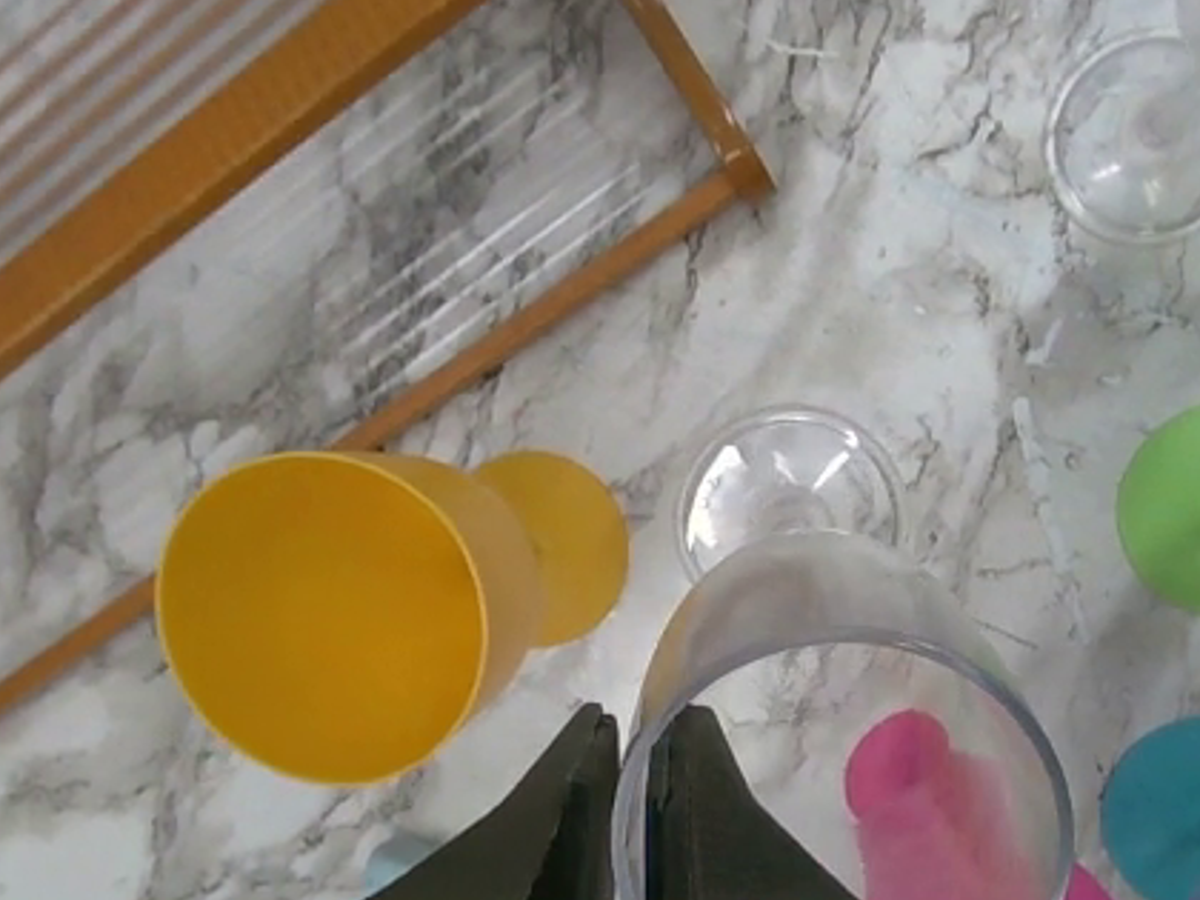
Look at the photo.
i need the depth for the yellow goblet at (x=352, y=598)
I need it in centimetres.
Around 33.2 cm
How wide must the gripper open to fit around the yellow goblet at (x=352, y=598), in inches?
Around 3.0 in
